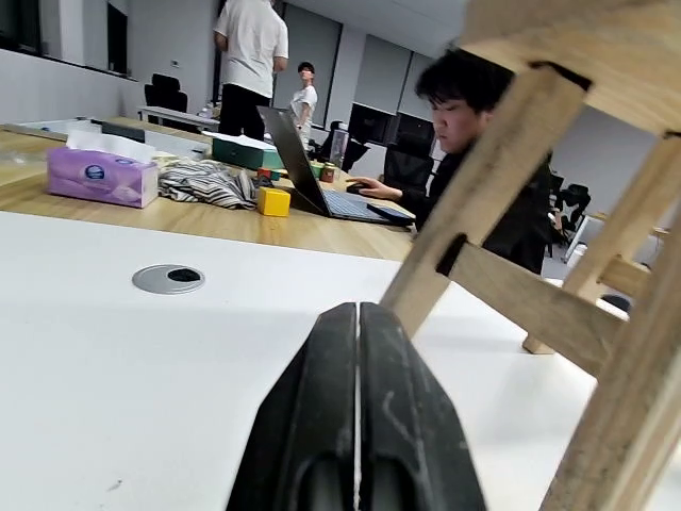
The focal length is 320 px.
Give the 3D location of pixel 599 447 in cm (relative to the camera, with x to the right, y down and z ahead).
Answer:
(7.4, 5.0, 9.5)

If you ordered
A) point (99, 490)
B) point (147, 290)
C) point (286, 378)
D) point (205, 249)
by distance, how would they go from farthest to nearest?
1. point (205, 249)
2. point (147, 290)
3. point (99, 490)
4. point (286, 378)

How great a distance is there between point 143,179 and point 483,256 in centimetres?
51.6

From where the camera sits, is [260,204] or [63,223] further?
[260,204]

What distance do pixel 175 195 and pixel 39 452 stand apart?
49.7cm

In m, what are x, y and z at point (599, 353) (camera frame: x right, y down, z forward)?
(0.085, 0.025, 0.109)

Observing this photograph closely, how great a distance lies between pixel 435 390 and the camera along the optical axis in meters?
0.063

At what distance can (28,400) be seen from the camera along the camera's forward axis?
0.161 metres

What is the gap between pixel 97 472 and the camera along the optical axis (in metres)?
0.139

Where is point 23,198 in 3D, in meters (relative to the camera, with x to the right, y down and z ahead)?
(-0.416, -0.103, 0.408)

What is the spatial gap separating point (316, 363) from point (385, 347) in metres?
0.015

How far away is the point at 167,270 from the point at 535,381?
0.355 metres

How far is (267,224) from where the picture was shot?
0.546 m

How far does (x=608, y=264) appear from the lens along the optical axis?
0.270 meters

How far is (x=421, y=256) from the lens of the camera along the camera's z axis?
172 mm

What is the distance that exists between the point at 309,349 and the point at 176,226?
17.49 inches

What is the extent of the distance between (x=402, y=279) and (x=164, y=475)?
14.6cm

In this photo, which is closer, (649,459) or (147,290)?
(649,459)

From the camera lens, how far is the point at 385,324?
77 mm

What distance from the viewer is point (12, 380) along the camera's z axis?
16.8 cm

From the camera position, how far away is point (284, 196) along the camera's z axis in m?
0.597

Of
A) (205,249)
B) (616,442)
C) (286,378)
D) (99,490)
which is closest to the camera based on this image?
(286,378)
